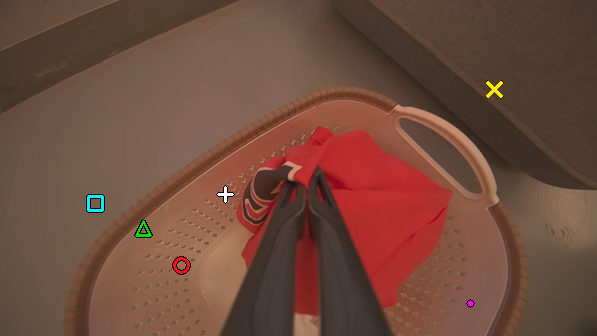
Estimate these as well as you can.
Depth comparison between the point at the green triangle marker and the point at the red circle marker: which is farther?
the point at the red circle marker
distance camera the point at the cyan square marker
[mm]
about 282 millimeters
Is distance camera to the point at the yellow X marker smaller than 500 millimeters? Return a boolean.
true
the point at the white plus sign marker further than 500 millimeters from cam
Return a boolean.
false
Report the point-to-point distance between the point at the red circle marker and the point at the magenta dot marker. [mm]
about 263 millimeters
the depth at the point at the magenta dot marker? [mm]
about 174 millimeters
